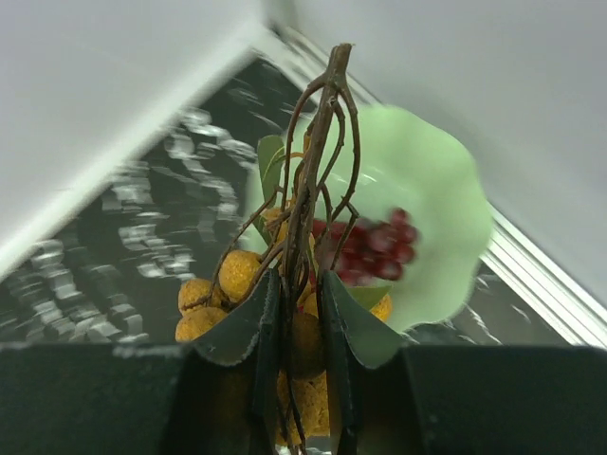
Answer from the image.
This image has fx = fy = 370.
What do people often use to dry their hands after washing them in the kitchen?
A towel

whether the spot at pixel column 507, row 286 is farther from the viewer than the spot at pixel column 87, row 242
nope

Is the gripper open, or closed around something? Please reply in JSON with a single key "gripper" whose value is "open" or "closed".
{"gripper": "closed"}

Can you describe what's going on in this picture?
A dark gripper is holding a bunch of round, yellowish-brown fruit by its woody brown stems. Behind it, a pale green dish with a wavy edge holds some red grapes. The dish sits on a black surface with white marble-like veins, with plain pale walls around it.

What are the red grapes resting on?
The red grapes are on the pale green dish.

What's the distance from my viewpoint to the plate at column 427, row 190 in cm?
37.5 cm

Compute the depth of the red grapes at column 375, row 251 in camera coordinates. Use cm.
35.0 cm

